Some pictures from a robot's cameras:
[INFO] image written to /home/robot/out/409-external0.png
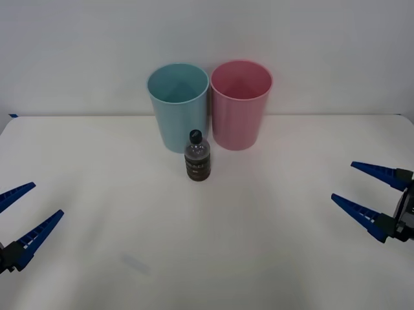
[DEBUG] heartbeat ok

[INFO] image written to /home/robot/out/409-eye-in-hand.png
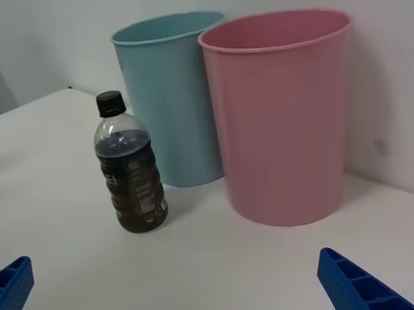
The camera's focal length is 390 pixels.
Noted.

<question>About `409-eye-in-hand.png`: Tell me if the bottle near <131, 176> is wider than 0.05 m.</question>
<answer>Yes</answer>
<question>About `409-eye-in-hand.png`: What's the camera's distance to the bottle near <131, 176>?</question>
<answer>About 0.459 m</answer>
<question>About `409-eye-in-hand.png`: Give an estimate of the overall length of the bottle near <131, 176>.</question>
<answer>About 0.184 m</answer>
